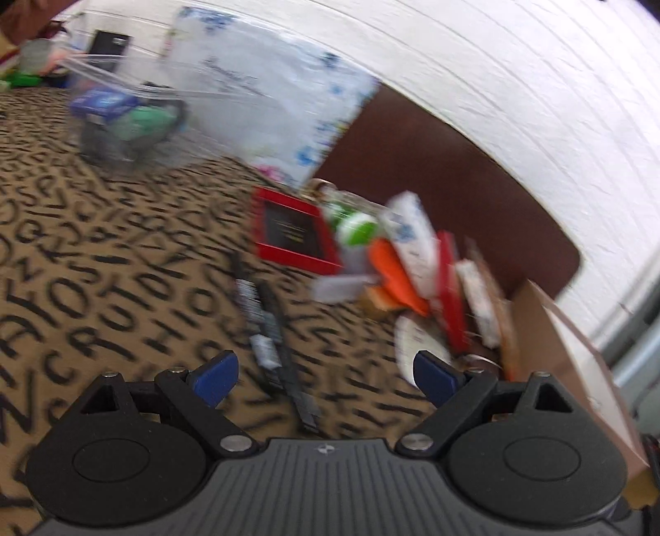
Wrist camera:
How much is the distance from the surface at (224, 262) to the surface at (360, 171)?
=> 28cm
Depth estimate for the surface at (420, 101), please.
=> 42cm
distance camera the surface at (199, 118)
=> 32cm
